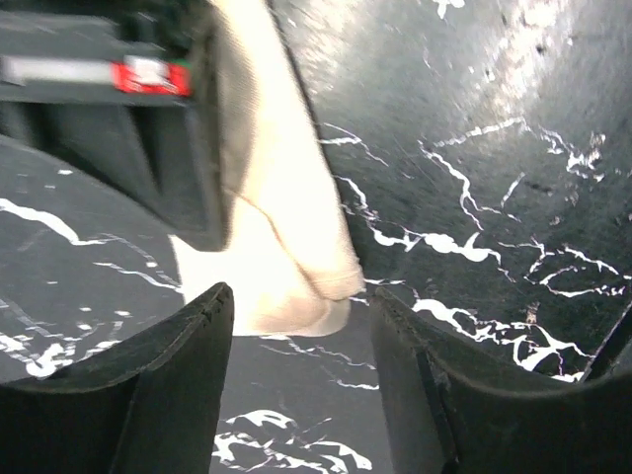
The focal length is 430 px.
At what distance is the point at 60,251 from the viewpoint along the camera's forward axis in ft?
0.748

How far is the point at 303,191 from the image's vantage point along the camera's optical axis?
18.9cm

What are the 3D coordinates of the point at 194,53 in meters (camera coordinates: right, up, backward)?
(-0.036, 0.054, -0.125)

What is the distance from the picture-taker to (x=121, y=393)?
0.060m

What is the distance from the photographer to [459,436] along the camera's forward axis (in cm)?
6.4

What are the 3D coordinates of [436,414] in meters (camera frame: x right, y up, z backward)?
(0.021, -0.031, -0.074)

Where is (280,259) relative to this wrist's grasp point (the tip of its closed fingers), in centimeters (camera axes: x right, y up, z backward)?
(-1.0, 0.9, -4.2)

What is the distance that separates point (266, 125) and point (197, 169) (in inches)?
1.59

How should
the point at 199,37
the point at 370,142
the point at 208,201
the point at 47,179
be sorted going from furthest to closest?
the point at 47,179, the point at 370,142, the point at 208,201, the point at 199,37

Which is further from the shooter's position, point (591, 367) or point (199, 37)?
point (591, 367)

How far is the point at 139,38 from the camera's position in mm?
112

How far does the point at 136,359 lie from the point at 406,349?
0.056 meters

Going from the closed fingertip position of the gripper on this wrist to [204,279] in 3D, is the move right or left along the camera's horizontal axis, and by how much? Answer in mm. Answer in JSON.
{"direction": "left", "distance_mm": 48}

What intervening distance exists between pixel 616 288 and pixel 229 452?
0.742ft

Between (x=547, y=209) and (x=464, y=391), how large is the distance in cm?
15.3

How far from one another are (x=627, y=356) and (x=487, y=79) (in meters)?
0.149

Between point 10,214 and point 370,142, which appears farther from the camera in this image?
point 10,214

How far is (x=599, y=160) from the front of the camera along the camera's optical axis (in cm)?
18.0

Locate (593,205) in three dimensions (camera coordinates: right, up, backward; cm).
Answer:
(12.0, 1.3, -18.5)

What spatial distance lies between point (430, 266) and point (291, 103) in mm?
98

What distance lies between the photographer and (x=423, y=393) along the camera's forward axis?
8.2 centimetres

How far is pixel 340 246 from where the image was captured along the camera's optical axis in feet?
0.634

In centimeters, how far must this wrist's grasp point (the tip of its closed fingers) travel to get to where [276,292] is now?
4.8

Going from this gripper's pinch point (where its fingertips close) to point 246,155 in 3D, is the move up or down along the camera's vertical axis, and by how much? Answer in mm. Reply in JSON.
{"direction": "up", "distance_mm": 54}

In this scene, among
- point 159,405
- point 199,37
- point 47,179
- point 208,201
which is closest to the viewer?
point 159,405

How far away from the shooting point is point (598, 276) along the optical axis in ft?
0.637

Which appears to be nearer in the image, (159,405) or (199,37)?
(159,405)
